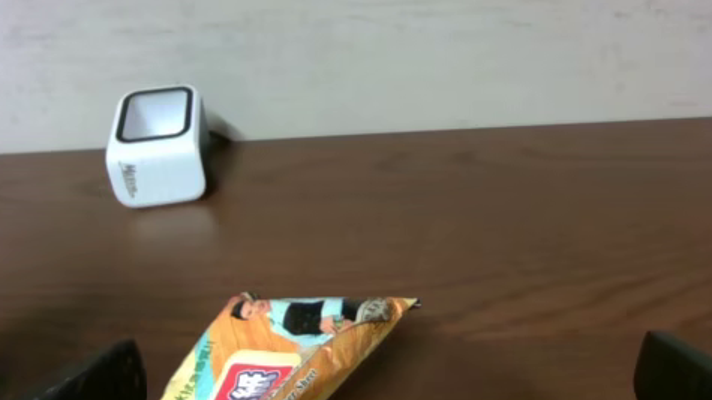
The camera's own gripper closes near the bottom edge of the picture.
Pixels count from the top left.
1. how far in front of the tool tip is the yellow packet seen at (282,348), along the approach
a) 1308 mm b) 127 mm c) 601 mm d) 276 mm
b
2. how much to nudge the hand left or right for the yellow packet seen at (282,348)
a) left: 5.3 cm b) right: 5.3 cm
a
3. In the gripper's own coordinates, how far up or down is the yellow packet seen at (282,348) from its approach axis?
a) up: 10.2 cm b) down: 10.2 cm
b
